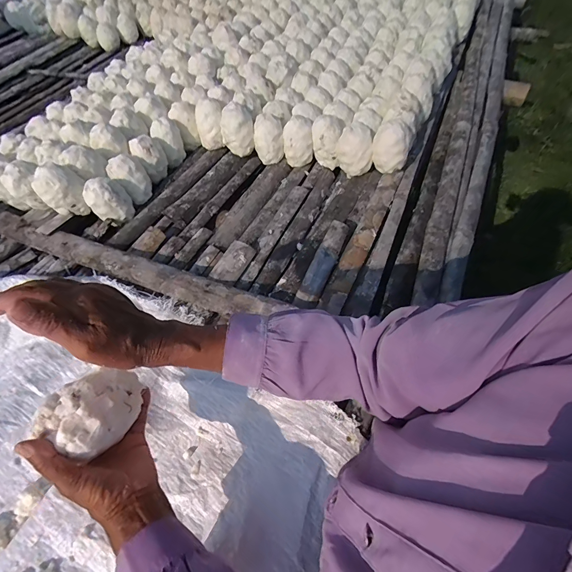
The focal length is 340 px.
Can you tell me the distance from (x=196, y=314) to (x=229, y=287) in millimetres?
75

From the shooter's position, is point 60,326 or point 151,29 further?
point 151,29

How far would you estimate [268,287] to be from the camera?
64.6 cm

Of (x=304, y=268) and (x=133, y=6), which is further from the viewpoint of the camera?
(x=133, y=6)

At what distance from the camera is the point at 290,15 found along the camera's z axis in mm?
1104

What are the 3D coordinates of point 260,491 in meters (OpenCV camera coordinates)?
(-0.033, 0.263, 0.429)

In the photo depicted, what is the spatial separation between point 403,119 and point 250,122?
0.351 metres

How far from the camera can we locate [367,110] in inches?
31.67

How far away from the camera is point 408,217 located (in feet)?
2.388

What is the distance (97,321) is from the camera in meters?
0.283

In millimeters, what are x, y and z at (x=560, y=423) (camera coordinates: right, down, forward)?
(128, 64, 156)

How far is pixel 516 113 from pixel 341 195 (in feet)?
4.810

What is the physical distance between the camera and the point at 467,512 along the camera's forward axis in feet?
0.539

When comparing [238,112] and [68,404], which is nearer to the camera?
[68,404]

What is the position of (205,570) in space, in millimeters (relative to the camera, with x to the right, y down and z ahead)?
(-72, 257, 304)

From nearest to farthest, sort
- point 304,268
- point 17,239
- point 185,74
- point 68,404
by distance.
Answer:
point 68,404
point 304,268
point 17,239
point 185,74

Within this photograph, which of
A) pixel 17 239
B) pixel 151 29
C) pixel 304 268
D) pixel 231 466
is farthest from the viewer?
pixel 151 29

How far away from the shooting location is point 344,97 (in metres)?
0.839

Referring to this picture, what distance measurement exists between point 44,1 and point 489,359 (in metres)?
1.736

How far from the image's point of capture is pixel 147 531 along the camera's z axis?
1.053 feet

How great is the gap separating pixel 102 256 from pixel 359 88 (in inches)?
29.53

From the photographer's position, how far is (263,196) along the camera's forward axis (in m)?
0.799

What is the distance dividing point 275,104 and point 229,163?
182 millimetres
